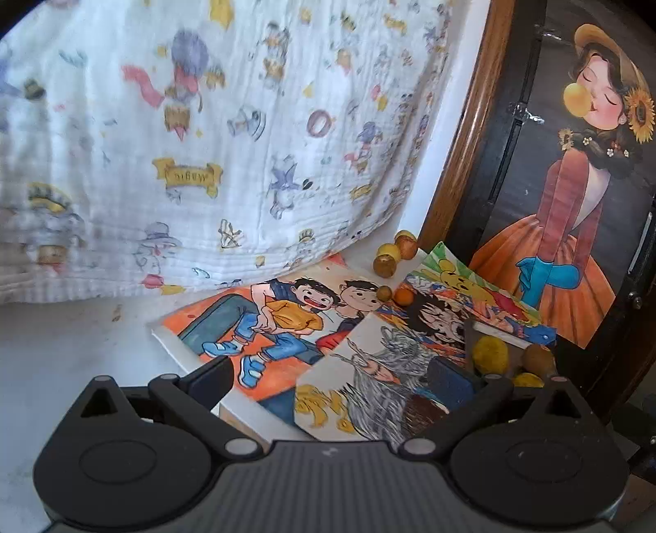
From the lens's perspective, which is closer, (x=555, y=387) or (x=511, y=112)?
(x=555, y=387)

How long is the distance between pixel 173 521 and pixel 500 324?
642 millimetres

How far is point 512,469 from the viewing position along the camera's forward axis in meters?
0.044

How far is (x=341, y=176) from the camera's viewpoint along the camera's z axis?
15.93 inches

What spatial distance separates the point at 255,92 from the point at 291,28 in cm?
8.1

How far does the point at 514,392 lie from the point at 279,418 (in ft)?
0.677

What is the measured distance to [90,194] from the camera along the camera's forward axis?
0.520 ft

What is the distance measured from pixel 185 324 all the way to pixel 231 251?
0.092 m

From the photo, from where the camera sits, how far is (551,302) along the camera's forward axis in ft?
2.887

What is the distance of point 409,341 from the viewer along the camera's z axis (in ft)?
1.377

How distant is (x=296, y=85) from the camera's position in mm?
263

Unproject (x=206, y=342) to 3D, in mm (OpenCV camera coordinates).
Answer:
(-125, 58, 287)

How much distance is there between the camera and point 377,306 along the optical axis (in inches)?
19.44

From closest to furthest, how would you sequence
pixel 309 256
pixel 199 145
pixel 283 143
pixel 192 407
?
pixel 192 407
pixel 199 145
pixel 283 143
pixel 309 256

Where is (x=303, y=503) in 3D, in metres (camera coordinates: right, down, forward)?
(-0.005, 0.037, 0.042)

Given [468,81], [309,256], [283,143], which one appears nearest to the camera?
[283,143]

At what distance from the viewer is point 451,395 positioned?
0.110 meters

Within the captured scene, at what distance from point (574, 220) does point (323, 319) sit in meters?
0.949

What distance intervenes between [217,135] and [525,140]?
1.006 metres

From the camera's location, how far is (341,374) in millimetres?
313

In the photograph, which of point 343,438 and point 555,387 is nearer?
point 555,387

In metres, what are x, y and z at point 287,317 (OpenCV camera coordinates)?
(-0.055, 0.041, 0.385)

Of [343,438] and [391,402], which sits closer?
[343,438]
